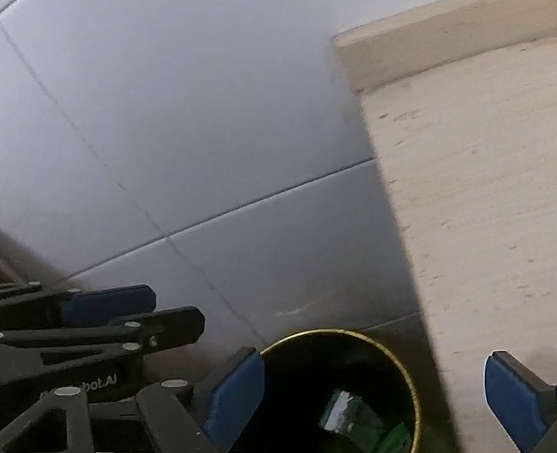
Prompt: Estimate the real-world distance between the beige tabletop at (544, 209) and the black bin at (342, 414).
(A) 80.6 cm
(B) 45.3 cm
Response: (B) 45.3 cm

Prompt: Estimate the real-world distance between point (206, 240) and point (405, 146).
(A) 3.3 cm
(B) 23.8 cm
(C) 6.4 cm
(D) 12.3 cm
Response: (B) 23.8 cm

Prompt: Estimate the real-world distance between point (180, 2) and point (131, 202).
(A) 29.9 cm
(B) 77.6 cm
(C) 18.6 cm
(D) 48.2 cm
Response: (C) 18.6 cm

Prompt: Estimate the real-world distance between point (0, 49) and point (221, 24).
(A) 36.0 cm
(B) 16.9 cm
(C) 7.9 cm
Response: (B) 16.9 cm

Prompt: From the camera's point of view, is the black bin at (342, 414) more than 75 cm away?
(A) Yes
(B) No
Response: (B) No

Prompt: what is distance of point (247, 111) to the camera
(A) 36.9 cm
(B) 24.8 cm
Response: (A) 36.9 cm

